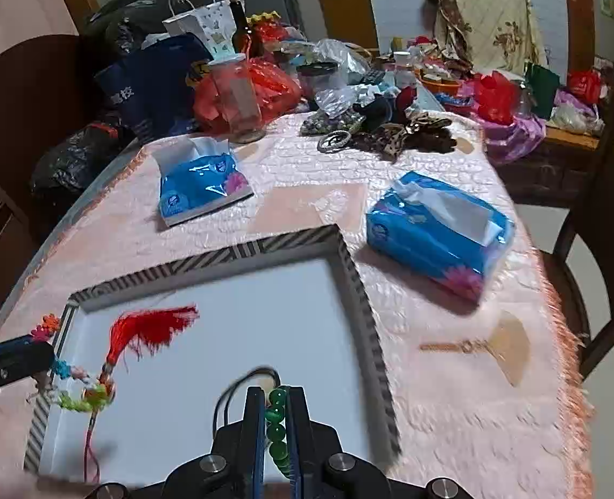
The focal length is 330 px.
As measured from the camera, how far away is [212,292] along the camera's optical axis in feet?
1.105

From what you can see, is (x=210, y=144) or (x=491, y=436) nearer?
(x=491, y=436)

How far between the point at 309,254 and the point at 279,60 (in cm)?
73.4

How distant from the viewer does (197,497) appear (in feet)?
0.174

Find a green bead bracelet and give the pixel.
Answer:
(277, 429)

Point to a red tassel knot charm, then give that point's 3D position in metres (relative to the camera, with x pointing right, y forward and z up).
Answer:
[141,332], at (-0.174, 0.310, -0.083)

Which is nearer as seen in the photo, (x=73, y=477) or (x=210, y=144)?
(x=73, y=477)

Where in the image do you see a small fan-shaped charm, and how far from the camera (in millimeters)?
[491,344], 248 millimeters

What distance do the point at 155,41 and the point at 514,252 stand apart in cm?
123.5

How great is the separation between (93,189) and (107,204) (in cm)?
16.0

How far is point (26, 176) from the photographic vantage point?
2.620ft

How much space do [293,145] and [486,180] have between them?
32.7 cm

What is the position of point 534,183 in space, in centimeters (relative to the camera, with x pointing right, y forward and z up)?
(121.9, 146.1, 41.5)

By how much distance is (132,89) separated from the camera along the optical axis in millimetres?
687

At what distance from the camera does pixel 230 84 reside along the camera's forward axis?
561mm

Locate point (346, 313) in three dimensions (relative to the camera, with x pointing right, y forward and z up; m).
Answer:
(0.036, 0.293, -0.057)

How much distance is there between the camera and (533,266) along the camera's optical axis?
302 millimetres

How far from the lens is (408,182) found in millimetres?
333

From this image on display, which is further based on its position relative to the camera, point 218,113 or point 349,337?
point 218,113

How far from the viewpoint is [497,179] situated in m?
0.436
